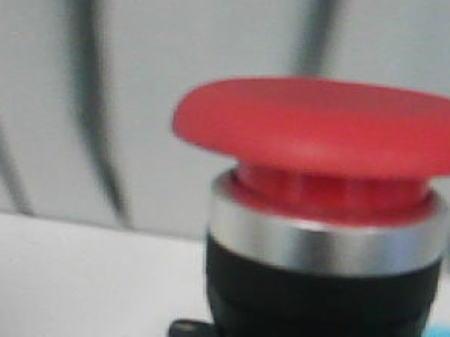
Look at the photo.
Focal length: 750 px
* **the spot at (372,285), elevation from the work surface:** 323 millimeters
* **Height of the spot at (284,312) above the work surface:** 319 millimeters
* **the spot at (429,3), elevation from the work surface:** 211 millimeters
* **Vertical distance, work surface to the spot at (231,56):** 169 millimeters
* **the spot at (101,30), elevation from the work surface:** 173 millimeters
